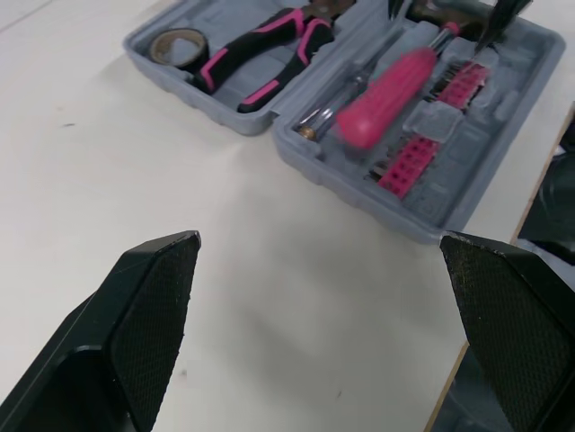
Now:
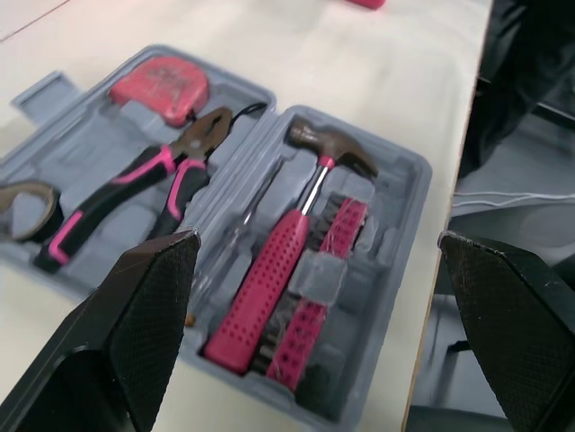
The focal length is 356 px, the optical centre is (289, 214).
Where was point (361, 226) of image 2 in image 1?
[480, 86]
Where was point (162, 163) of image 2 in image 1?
[293, 20]
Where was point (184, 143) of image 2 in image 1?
[314, 8]
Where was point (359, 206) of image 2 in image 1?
[480, 69]
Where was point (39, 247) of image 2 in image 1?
[192, 75]
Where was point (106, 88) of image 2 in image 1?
out of view
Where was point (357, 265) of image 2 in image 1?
[471, 120]
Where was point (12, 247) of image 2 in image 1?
[173, 69]
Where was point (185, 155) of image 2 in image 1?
[314, 16]
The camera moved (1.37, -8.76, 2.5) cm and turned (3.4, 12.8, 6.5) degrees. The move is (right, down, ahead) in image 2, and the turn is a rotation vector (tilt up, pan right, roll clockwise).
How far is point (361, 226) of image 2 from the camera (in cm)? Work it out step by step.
Same point in image 1: (480, 86)
Lens distortion: small
Without the rotation = (480, 86) rotated by (-3.4, -12.8, -6.5) degrees = (372, 104)
Parallax in y = 104 - 226 = -122 px
Pixels from centre = 104 - 214 = -110 px
Depth = (focal length * move down - pixels from centre * move ahead) / parallax = (356 * (-8.76) - (-110) * 2.5) / (-122) = (-3118.56 - (-275)) / (-122) = -2843.56 / (-122) = 23.3 cm
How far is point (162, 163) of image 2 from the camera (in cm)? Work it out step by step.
Same point in image 1: (293, 20)
Lens distortion: small
Without the rotation = (293, 20) rotated by (-3.4, -12.8, -6.5) degrees = (192, 47)
Parallax in y = 47 - 163 = -116 px
Pixels from centre = 47 - 214 = -167 px
Depth = (focal length * move down - pixels from centre * move ahead) / parallax = (356 * (-8.76) - (-167) * 2.5) / (-116) = (-3118.56 - (-417.5)) / (-116) = -2701.06 / (-116) = 23.3 cm
